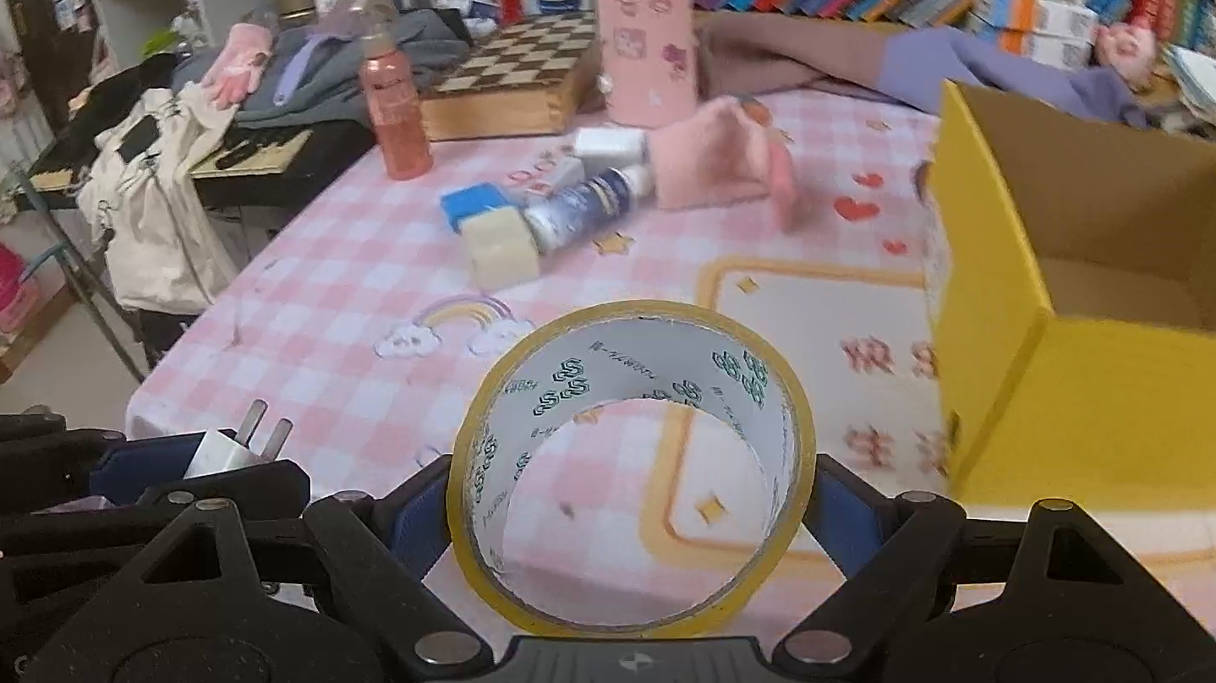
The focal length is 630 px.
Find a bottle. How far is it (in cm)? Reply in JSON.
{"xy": [589, 207], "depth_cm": 41.8}
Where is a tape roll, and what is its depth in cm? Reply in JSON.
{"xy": [669, 352], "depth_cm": 15.7}
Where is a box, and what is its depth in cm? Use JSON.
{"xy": [1125, 295], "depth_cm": 34.7}
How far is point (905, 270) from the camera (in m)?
0.39
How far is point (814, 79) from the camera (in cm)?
61.4
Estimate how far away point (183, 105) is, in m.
0.66
